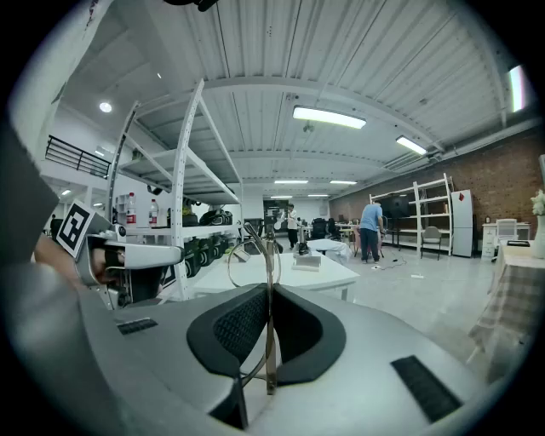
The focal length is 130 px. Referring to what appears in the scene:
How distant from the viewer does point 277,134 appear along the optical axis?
2.431 meters

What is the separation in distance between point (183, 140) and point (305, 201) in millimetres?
4978

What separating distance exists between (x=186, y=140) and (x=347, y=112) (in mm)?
2585

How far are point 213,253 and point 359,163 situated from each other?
14.429 feet

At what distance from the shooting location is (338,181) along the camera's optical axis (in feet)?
14.927

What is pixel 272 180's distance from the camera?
4762 millimetres

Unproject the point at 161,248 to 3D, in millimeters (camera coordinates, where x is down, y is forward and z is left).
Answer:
(39, 131, 143)

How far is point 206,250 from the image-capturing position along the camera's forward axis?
43.66 inches

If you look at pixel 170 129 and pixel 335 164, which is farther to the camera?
pixel 335 164

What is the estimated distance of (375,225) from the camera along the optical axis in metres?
2.363

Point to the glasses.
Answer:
(268, 255)

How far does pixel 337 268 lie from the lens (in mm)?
663

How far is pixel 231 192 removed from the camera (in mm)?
1612

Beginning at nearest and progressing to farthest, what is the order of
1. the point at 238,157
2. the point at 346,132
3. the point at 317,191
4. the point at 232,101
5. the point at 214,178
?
1. the point at 214,178
2. the point at 232,101
3. the point at 346,132
4. the point at 238,157
5. the point at 317,191

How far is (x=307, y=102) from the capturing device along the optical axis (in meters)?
1.596

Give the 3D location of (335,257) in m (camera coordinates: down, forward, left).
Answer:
(0.618, 1.829, -0.970)

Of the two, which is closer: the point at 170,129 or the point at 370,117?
the point at 170,129

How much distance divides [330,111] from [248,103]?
4.141 feet
